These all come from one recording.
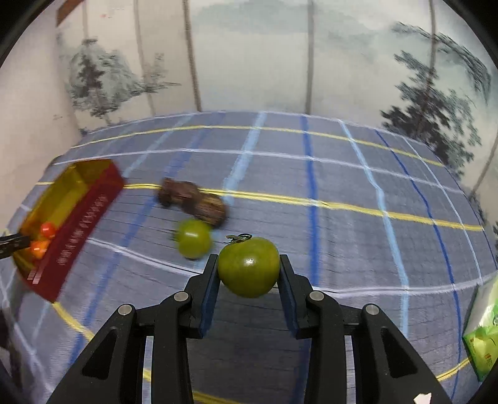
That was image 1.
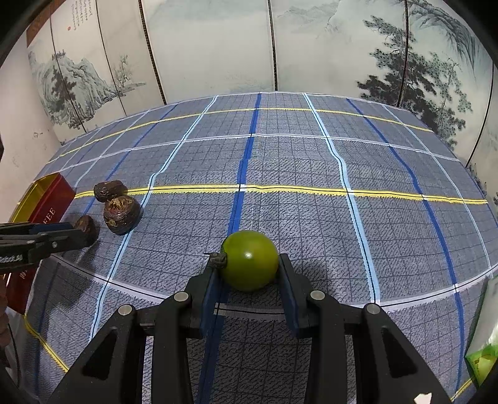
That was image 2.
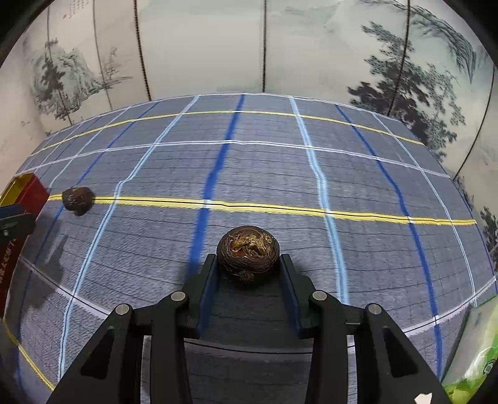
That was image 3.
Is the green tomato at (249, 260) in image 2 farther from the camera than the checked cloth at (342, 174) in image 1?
Nope
